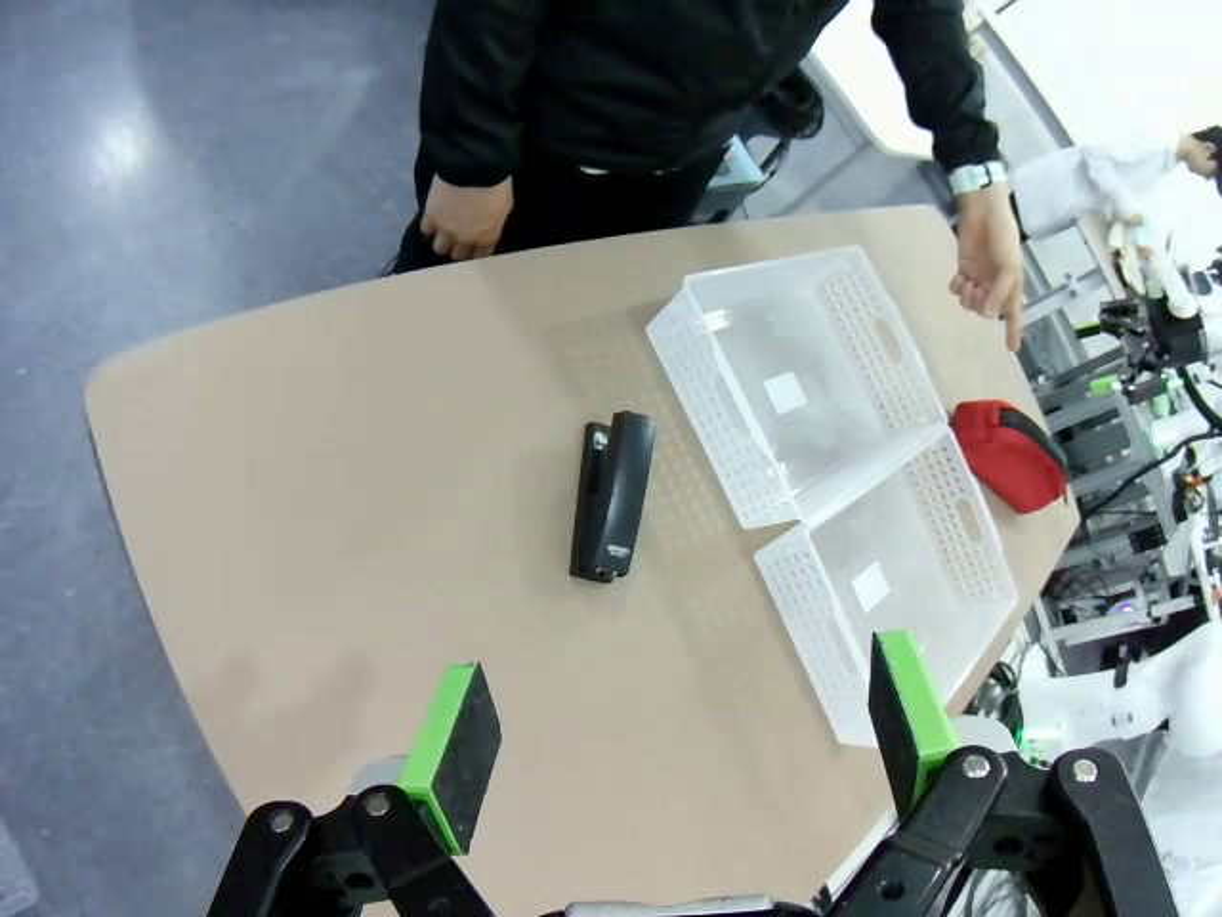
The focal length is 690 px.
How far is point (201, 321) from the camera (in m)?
1.215
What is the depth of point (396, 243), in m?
1.500
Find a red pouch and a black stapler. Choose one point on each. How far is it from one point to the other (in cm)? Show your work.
Red pouch: at (1016, 459), depth ≈ 78.6 cm
Black stapler: at (617, 449), depth ≈ 47.1 cm
Offset across the image ≈ 51.4 cm
Depth offset = 78.6 - 47.1 = 31.5 cm
Straight-line distance = sqrt(offset across the image^2 + depth offset^2) = sqrt(51.4^2 + 31.5^2) = 60.3 cm
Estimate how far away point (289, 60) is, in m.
1.485
